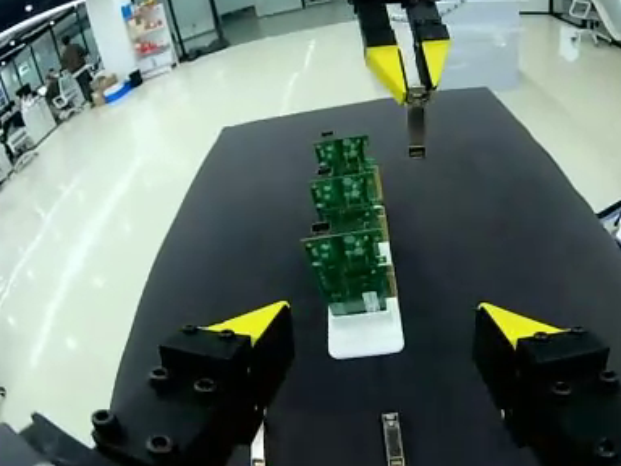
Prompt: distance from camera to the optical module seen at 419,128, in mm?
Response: It's about 211 mm away.

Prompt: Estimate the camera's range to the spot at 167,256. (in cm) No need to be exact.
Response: Depth: 54 cm.

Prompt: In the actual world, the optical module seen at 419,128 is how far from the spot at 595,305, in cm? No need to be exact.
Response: I'd say 30 cm.

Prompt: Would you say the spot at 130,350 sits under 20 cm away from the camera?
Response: No

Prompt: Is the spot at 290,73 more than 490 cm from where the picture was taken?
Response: No

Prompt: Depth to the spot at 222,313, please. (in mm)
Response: I'd say 435 mm.

